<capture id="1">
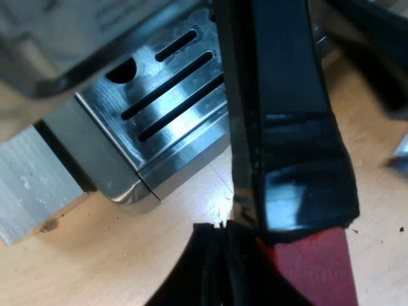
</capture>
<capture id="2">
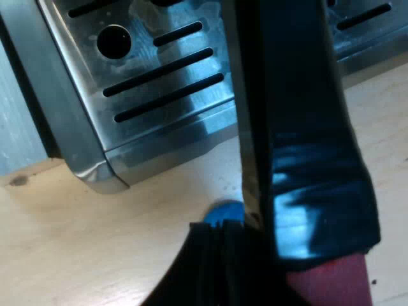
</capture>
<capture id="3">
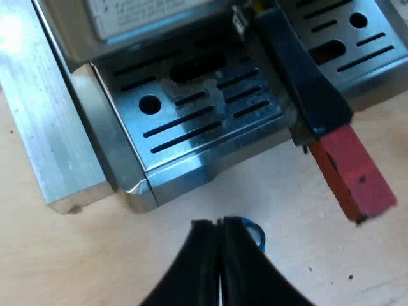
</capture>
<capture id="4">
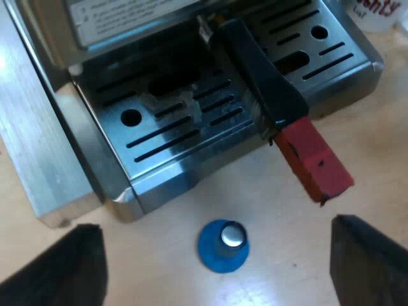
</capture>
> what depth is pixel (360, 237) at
~100mm.
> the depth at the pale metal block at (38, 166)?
~341mm.
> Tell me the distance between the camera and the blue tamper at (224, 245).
~316mm.
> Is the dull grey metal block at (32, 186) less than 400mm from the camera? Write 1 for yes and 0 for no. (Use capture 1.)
1
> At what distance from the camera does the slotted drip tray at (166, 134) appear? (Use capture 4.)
~358mm.
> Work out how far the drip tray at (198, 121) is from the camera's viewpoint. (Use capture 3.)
~338mm.
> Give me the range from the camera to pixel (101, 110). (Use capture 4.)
~360mm.
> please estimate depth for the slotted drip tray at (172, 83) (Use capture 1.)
~228mm.
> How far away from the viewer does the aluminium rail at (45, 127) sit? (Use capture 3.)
~329mm.
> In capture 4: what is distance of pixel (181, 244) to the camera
~380mm.
